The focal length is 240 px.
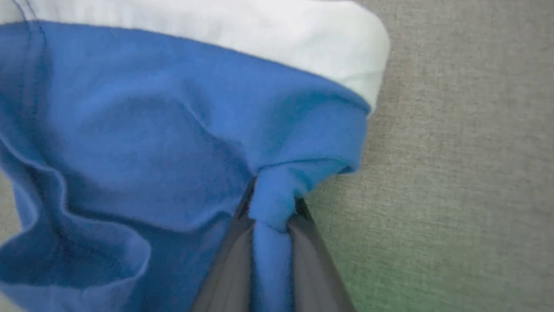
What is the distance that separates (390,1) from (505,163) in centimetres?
10.0

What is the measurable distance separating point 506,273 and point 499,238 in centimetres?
1.3

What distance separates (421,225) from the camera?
96mm

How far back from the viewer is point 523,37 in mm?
107

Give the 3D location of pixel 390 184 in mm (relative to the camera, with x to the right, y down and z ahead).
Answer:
(49, 12, 102)

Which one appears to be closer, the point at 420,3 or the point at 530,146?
the point at 530,146

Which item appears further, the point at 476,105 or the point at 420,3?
the point at 420,3

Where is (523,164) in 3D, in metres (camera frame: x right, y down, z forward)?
(0.100, 0.004, 0.093)

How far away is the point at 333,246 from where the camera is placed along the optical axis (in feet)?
0.335

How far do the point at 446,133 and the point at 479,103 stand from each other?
2.1cm

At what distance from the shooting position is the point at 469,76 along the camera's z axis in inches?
4.22

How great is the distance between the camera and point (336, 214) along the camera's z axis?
10.4 centimetres

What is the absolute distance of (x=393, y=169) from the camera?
10.3cm

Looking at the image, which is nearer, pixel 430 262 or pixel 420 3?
pixel 430 262

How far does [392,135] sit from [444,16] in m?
0.073

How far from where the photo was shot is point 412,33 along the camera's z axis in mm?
120

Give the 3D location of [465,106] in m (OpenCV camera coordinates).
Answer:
(0.084, -0.022, 0.104)

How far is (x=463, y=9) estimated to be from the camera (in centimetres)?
11.8

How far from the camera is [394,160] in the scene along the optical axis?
0.342 feet
